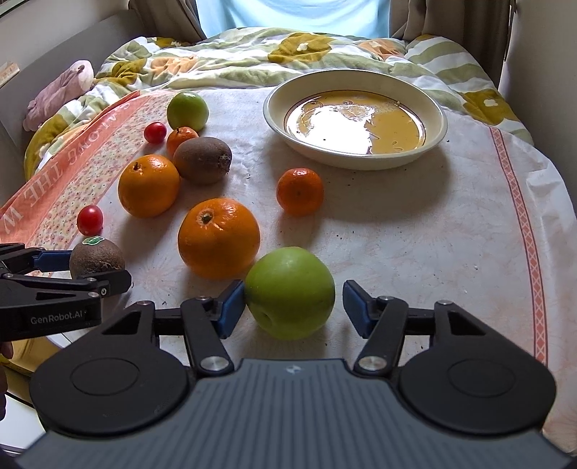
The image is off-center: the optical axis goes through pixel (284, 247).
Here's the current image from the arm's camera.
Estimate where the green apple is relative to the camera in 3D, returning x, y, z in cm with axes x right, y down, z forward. (0.0, 3.1, 11.7)
